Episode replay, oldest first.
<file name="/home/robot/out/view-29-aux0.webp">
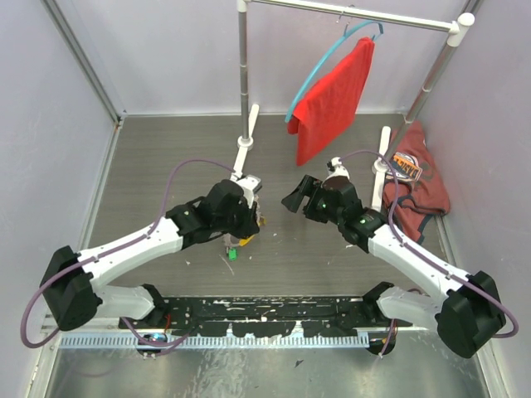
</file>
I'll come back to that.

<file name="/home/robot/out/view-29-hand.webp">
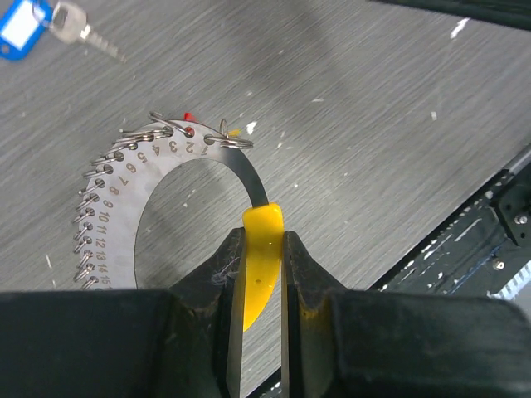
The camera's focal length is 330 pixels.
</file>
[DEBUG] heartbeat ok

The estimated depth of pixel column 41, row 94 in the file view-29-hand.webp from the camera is 8.9 inches.
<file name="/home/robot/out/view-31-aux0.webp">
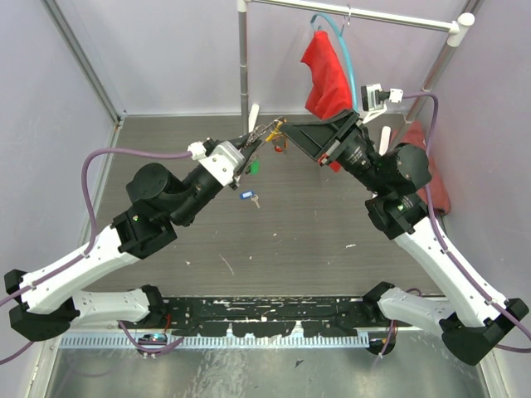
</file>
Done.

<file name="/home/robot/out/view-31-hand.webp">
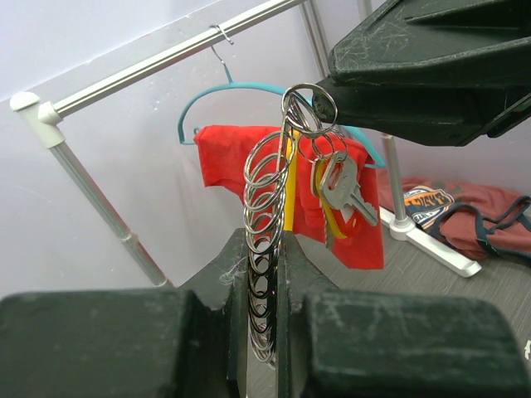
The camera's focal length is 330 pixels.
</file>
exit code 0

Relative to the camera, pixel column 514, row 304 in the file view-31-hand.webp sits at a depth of 21.0 inches.
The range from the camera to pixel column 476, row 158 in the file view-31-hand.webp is 28.6 inches.
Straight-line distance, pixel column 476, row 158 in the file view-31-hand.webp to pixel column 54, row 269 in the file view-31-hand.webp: 35.6 inches.
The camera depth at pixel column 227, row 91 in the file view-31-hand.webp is 28.4 inches.
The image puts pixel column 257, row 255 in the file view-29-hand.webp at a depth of 5.7 inches.
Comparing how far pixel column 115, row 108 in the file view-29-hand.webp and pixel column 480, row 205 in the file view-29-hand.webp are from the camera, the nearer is pixel column 115, row 108 in the file view-29-hand.webp.
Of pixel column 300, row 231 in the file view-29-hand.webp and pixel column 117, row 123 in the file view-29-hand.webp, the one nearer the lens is pixel column 117, row 123 in the file view-29-hand.webp.
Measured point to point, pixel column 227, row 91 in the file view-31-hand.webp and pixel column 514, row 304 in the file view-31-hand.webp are 26.6 inches apart.
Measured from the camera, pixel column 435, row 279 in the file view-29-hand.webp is 13.2 inches away.
